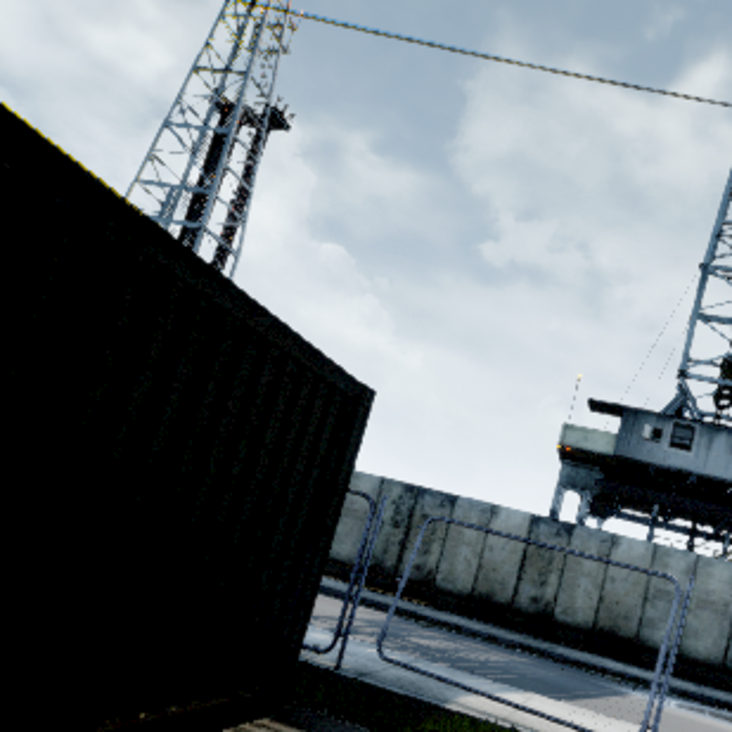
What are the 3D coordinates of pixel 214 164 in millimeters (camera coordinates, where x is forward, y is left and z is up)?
(51553, 9102, 12364)

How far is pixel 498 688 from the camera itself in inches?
417

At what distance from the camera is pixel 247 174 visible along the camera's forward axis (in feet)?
164

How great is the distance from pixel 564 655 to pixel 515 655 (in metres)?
1.66

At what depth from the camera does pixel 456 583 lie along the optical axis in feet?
72.5

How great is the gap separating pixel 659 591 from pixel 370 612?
8.28 m

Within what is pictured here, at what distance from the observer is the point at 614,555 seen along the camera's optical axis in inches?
815

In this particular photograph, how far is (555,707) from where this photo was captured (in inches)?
398

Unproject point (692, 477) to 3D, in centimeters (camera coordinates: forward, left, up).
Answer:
(2396, -1108, -386)

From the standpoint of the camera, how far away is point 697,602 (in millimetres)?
19538

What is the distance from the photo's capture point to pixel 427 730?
24.6 feet

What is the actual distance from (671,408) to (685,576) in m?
10.2

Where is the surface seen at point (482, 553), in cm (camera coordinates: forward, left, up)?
(2209, -357, -574)

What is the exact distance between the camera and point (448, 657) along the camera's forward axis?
549 inches

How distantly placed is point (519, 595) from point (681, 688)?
5.66 metres

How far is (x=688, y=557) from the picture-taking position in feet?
65.5
